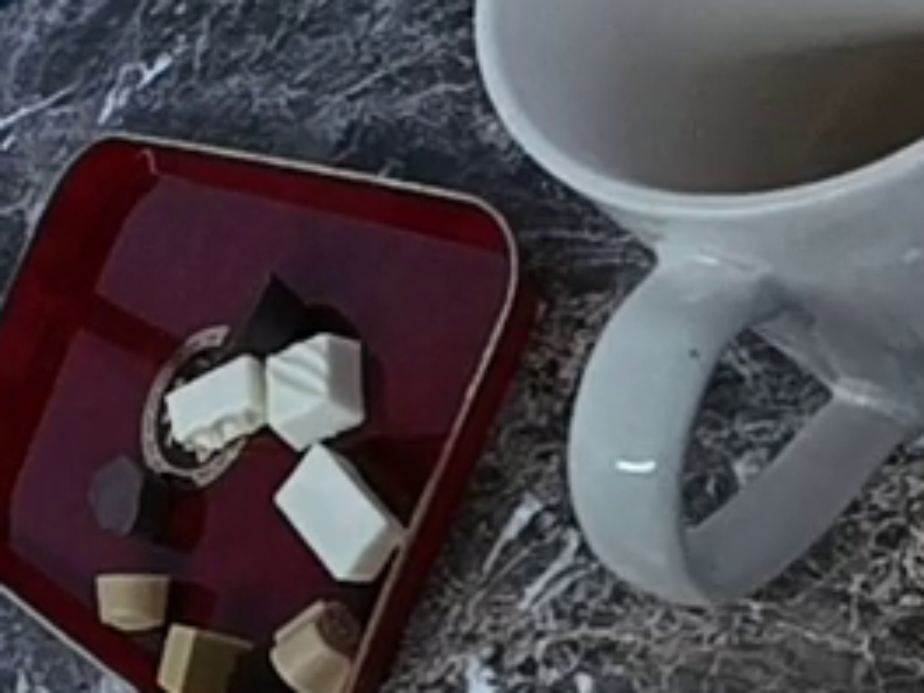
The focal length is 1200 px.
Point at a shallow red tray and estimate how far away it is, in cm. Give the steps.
Location: (162, 236)
Opposite edges: (118, 674), (330, 171)
Size in pixels = √((330 − 118)² + (674 − 171)²) = 546 px
Actual size ≈ 16.8 cm
Distance from the camera = focal length × actual size / size in pixels = 1200 × 16.8 / 546 = 36.9 cm
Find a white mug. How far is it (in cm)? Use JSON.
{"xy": [799, 19], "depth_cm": 20.3}
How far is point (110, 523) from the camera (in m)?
0.36
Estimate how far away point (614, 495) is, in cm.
16.1
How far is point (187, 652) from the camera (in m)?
0.32
